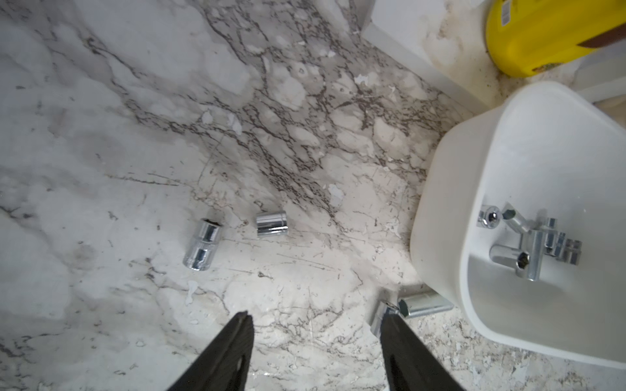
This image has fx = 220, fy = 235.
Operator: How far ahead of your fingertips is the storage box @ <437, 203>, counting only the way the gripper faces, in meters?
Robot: 0.082 m in the pointing direction.
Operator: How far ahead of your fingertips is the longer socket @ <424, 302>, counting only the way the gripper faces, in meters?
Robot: 0.069 m in the pointing direction.
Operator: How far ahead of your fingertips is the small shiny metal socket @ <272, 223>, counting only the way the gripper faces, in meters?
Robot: 0.064 m in the pointing direction.
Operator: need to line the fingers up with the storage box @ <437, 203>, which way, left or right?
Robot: Right, judging by the image.
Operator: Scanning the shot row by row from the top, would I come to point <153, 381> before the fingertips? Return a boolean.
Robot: False.
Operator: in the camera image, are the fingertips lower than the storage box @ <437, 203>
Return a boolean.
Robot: True.
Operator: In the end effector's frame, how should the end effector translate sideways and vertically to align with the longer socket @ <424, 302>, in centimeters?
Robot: You'd move 9.4 cm right and 7.1 cm down.
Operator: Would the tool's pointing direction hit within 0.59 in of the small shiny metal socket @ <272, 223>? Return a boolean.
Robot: False
